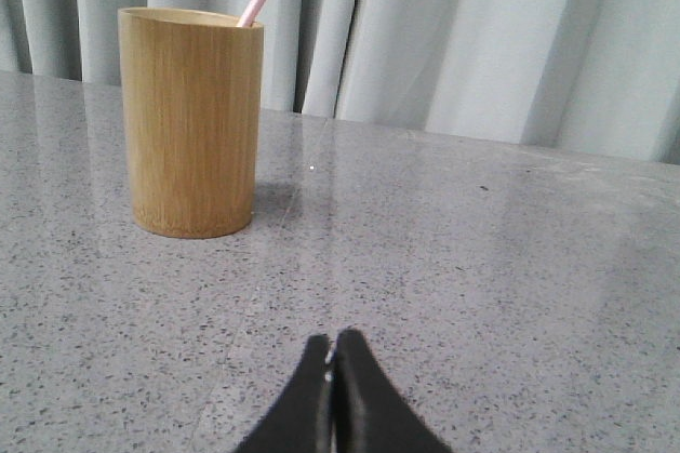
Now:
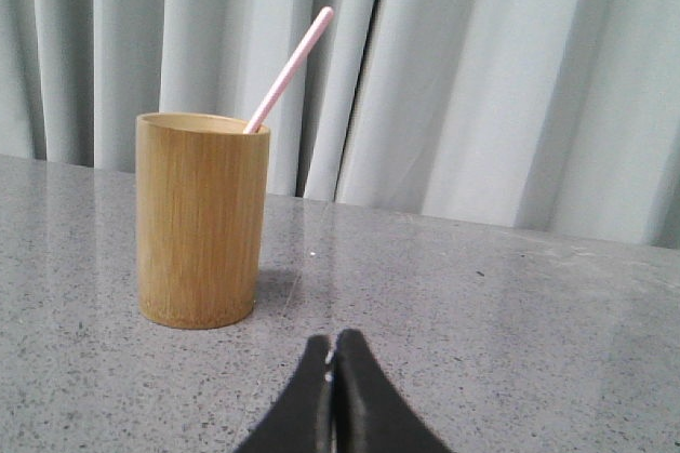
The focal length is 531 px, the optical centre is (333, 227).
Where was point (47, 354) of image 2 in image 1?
[39, 260]
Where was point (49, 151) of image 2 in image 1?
[34, 65]
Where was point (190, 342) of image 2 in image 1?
[187, 250]
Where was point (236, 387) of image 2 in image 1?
[234, 293]
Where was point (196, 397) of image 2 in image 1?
[194, 301]
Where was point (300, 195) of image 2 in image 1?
[298, 110]
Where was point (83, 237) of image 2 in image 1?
[73, 149]
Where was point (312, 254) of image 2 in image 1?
[312, 168]
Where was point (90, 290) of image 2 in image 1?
[82, 200]
